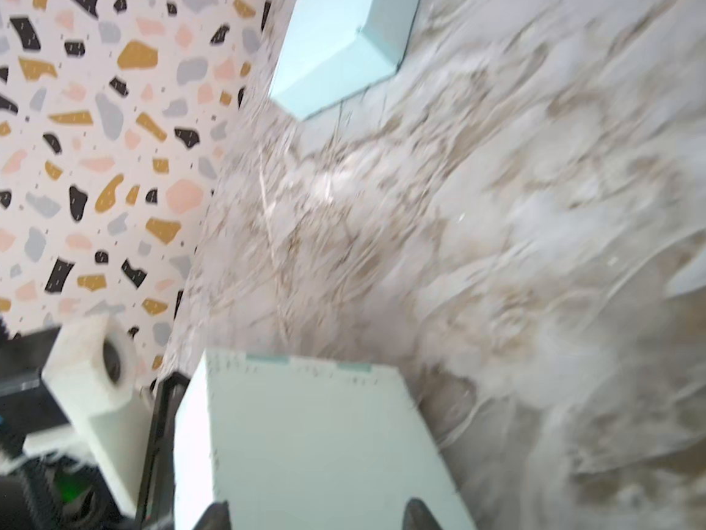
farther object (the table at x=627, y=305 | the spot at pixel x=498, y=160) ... the spot at pixel x=498, y=160
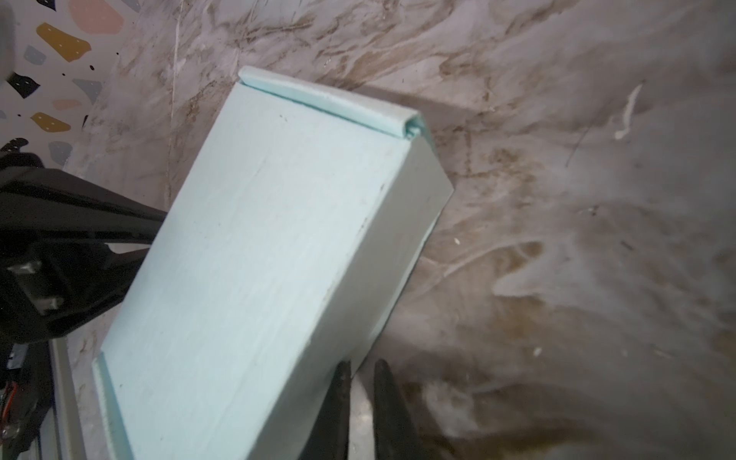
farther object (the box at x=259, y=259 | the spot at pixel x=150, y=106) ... the spot at pixel x=150, y=106
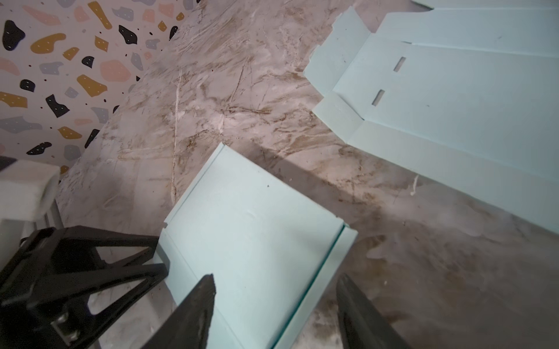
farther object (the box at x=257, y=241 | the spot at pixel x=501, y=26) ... the spot at pixel x=501, y=26
